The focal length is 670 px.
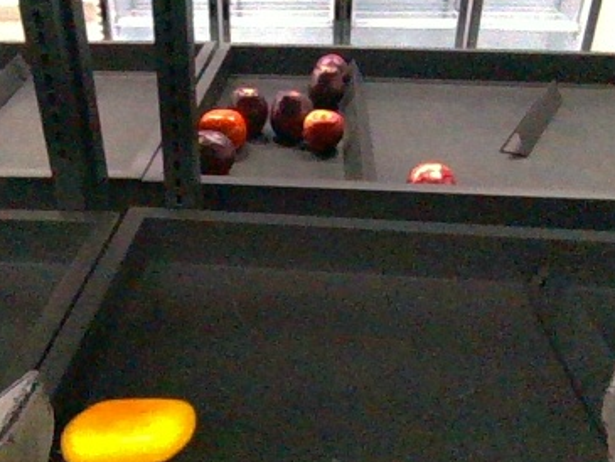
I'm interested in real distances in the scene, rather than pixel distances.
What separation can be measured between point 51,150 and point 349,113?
1.960 ft

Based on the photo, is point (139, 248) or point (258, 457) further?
point (139, 248)

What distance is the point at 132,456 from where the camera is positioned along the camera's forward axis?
0.573 m

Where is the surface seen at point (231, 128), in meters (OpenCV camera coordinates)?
(-0.130, -0.173, 1.141)

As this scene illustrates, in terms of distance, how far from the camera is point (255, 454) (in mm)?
607

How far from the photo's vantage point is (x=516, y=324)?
0.802 meters

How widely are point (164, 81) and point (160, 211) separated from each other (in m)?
0.177

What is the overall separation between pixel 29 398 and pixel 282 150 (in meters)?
1.095

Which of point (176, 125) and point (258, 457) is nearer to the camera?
point (258, 457)

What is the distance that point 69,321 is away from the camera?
0.697 metres

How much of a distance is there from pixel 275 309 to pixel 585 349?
346 mm

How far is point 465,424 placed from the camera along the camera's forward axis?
65.6 centimetres

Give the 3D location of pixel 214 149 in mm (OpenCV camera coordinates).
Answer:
(-147, -129, 1056)

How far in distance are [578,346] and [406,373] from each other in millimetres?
192

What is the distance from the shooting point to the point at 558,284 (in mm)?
834

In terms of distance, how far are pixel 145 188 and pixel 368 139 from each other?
0.414m

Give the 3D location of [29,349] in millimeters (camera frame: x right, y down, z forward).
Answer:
(-276, 118, 645)

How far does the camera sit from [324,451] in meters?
0.615

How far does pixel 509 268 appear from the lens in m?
0.877

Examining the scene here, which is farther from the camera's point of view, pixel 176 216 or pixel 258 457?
pixel 176 216

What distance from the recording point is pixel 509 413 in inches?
26.48
